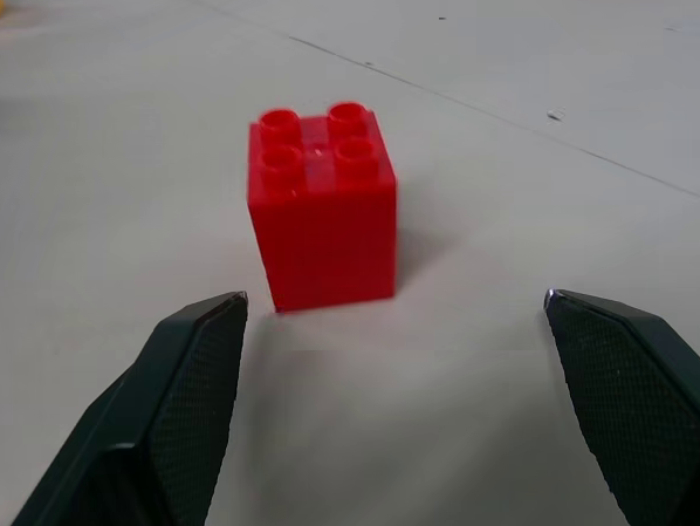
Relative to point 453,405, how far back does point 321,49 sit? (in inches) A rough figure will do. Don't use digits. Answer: Five inches
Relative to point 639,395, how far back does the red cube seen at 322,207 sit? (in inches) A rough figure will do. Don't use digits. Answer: One inch
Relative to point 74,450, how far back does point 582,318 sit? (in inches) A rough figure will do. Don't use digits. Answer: One inch
